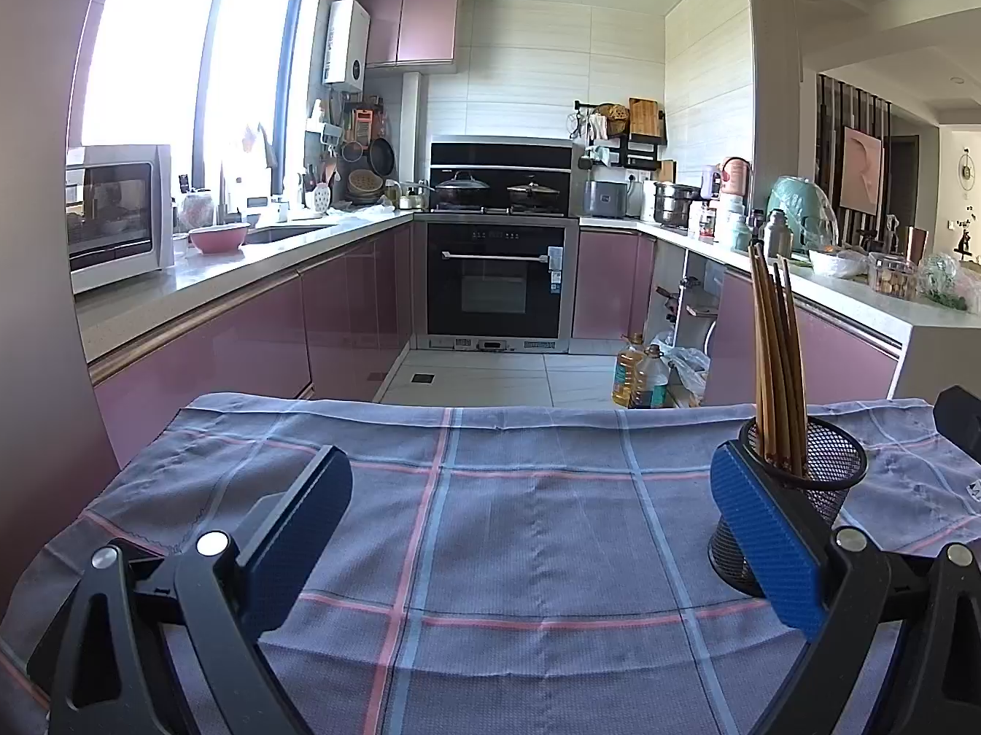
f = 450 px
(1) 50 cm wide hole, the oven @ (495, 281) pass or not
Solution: Nope.
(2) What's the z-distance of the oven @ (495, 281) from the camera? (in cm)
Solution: It's roughly 248 cm from the lens.
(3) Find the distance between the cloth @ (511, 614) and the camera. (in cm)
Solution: The camera is 22 cm from the cloth @ (511, 614).
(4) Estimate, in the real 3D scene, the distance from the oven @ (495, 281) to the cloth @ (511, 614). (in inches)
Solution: Approximately 91 in.
